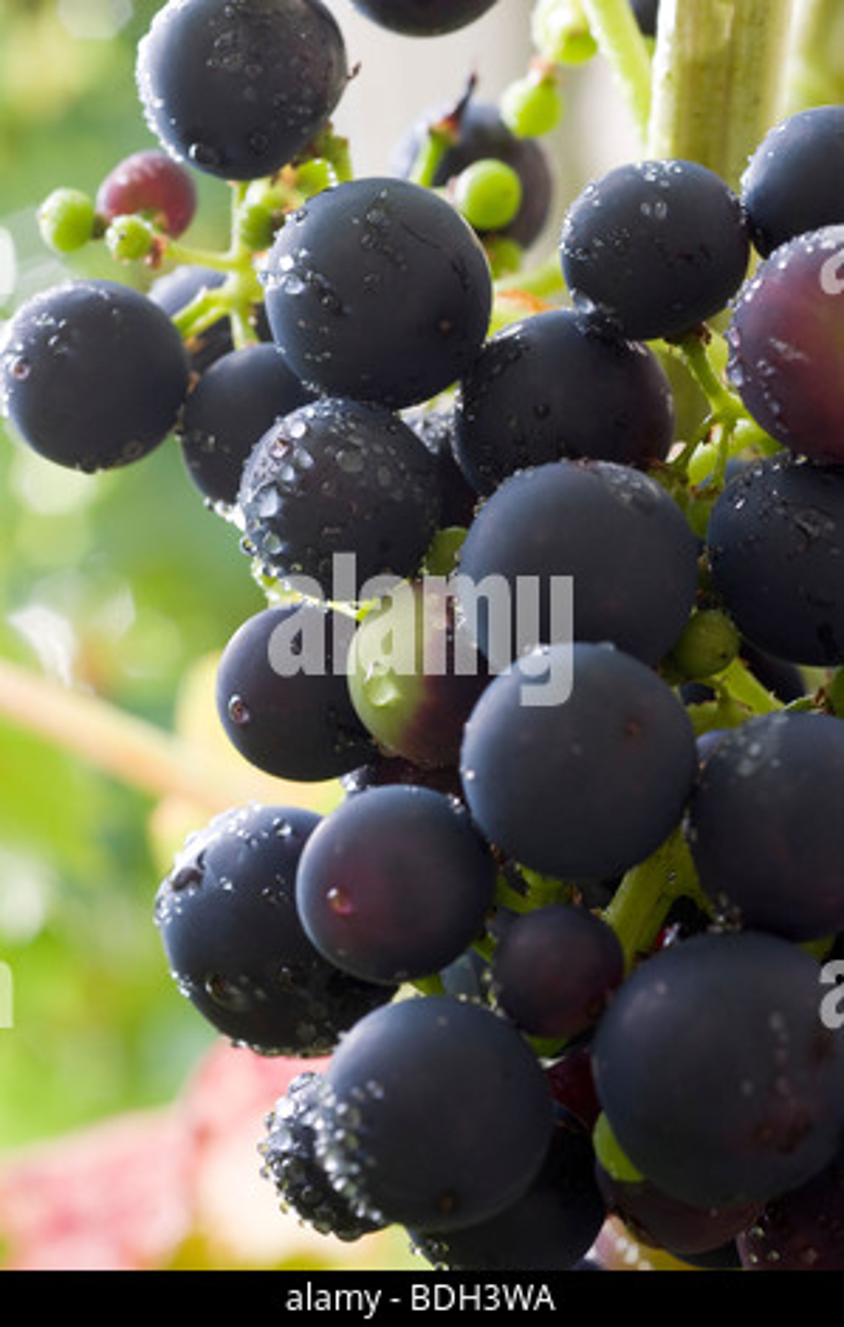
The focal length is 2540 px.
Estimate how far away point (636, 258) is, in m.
0.16
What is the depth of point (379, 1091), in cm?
14.6
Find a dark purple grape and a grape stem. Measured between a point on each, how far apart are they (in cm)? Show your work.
Dark purple grape: pixel (255, 938), depth ≈ 16.2 cm
Grape stem: pixel (653, 896), depth ≈ 15.9 cm
Offset in the image plane ≈ 2.5 cm
Depth offset = 16.2 − 15.9 = 0.3 cm
Total distance = √(offset in the image plane² + depth offset²) = √(2.5² + 0.3²) = 2.5 cm
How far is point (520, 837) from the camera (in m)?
0.15
